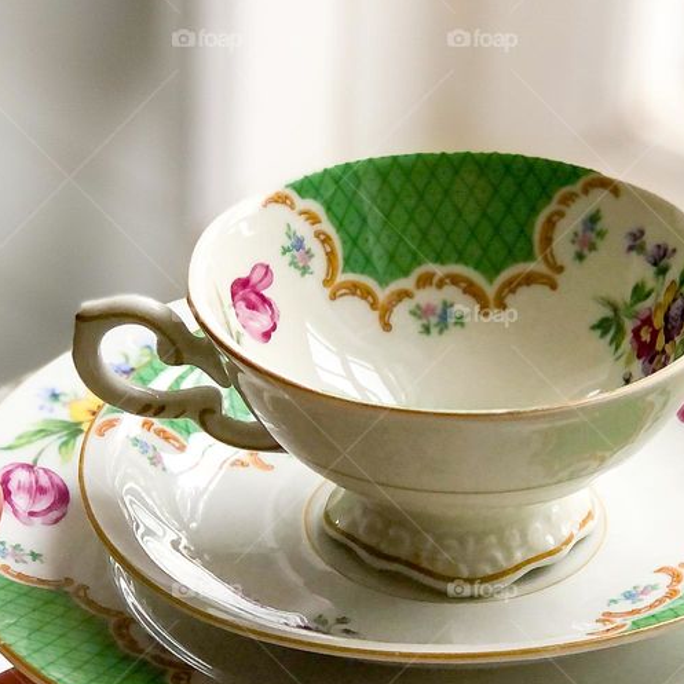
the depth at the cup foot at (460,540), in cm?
45.6cm
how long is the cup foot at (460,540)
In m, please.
0.048m
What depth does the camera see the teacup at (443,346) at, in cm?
51.2cm
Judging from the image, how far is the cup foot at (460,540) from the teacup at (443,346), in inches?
2.7in
